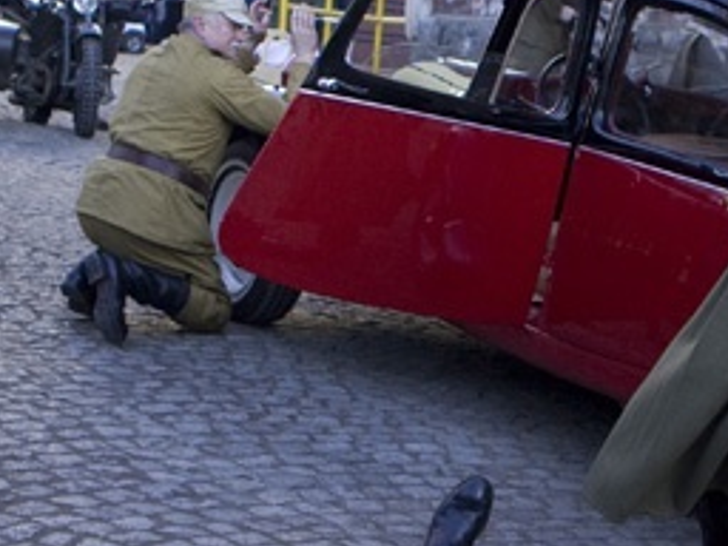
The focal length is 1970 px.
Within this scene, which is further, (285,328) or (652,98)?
(285,328)

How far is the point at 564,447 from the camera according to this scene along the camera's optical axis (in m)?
6.69

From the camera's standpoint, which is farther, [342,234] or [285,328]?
[285,328]

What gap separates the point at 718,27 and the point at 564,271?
0.93 m

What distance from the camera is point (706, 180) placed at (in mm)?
5843

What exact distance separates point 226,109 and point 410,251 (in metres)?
1.44

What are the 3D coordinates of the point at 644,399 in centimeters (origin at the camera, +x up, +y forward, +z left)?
(-30, 459, -66)

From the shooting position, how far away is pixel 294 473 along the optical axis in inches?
237

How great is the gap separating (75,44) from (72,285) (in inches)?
307

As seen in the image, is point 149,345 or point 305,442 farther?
point 149,345

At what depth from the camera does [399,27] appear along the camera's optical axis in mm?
17787

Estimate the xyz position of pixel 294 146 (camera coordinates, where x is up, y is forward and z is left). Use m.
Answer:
(0.46, 7.23, 0.25)

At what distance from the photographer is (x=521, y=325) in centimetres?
656

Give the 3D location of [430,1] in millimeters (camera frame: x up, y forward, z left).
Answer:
(2274, 16664, -565)

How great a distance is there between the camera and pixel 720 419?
4.41 m

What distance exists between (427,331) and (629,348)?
8.35 feet

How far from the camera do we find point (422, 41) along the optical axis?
54.6 ft

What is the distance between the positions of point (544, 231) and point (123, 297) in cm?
193

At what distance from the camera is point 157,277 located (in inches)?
305

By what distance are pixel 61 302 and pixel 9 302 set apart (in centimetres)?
22

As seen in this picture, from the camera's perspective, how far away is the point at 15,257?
935 cm
